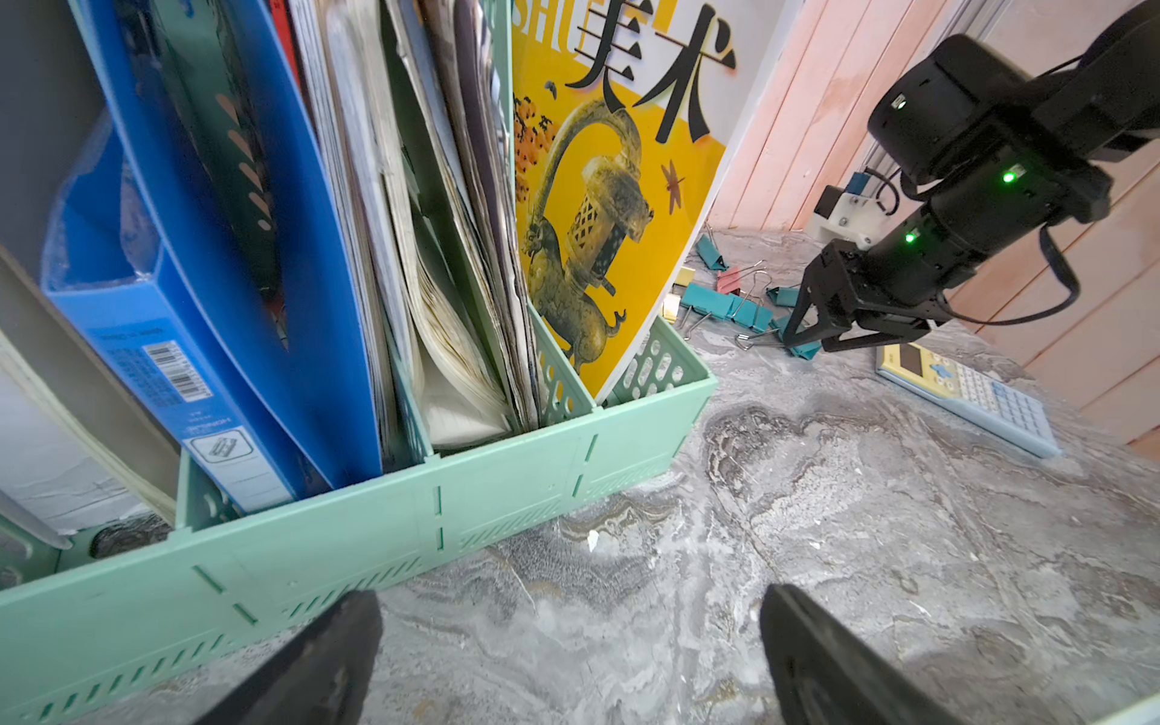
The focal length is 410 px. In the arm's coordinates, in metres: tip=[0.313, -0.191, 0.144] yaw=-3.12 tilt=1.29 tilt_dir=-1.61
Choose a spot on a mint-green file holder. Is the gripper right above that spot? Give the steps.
Mint-green file holder: pixel (115, 623)
Spot straight below the gripper: (516, 715)
Gap right in the image ≈ -0.140 m
Gap up in the image ≈ 0.011 m
Image right, in the arm's axes = (cos(yaw), sin(yaw)) = (cos(-3.12), sin(-3.12)) = (-1.000, -0.022)
Image up, in the arm's axes = (-sin(yaw), cos(yaw)) = (0.022, -1.000)
Move = gap right × image right + gap up × image up = -0.140 × (-1.000, -0.022) + 0.011 × (0.022, -1.000) = (0.140, -0.008) m
Target = tip + move = (0.313, -0.191) + (0.140, -0.008) = (0.453, -0.199) m
Length of the move = √(0.140² + (-0.008)²) = 0.140 m
Lined up (within 0.02 m)? 0.140 ≥ 0.02, so no
